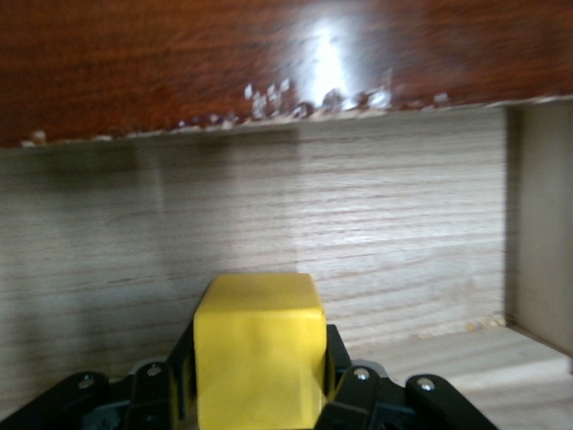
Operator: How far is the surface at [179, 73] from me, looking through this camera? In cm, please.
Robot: Approximately 9 centimetres
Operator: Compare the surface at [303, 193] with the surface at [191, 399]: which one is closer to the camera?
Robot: The surface at [191, 399]
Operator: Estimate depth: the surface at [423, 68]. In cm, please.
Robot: Approximately 10 centimetres
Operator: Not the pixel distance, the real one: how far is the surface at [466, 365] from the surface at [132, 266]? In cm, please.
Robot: Approximately 18 centimetres
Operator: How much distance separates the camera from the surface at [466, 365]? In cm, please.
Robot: Approximately 18 centimetres
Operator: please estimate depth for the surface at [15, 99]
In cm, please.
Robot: Approximately 9 centimetres
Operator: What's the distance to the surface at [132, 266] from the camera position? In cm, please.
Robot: Approximately 18 centimetres
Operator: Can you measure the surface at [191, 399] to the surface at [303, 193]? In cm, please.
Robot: Approximately 11 centimetres
